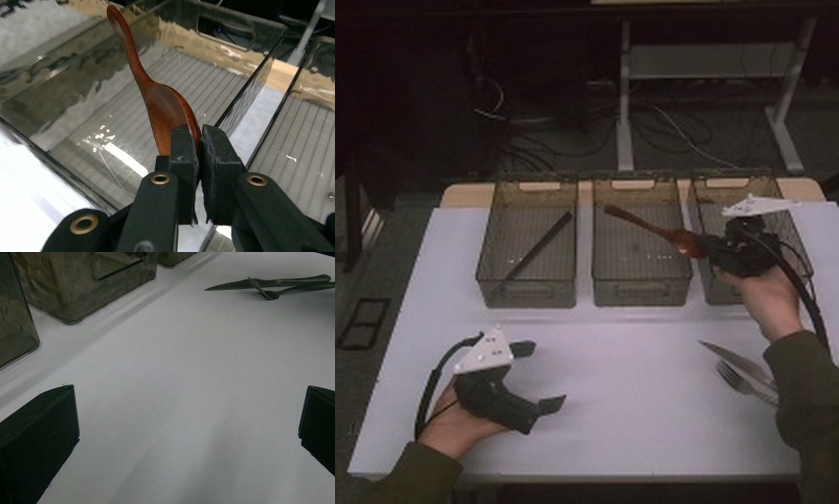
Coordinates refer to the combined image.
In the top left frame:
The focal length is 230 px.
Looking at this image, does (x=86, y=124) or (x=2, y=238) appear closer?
(x=2, y=238)

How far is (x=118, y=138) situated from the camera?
0.825ft

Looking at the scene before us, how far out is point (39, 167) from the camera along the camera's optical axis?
0.23m

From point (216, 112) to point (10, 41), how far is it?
1.010 feet

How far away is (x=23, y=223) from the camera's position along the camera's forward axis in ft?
0.65

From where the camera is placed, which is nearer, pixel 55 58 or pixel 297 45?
pixel 55 58

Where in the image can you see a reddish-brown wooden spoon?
[157,97]

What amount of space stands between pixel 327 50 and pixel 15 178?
0.35 metres

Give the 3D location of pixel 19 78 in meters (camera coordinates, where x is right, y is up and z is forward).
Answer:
(-0.135, 0.044, 0.210)

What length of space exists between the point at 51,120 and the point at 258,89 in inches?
8.97

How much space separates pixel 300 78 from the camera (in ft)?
0.90

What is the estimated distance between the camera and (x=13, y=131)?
0.16 meters

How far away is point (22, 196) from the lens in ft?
0.70

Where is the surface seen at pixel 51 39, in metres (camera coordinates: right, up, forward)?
(-0.192, 0.144, 0.380)

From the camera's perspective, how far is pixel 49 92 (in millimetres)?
214

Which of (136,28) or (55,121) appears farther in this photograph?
(136,28)

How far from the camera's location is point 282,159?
230 mm

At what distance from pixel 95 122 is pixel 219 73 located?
17.6cm
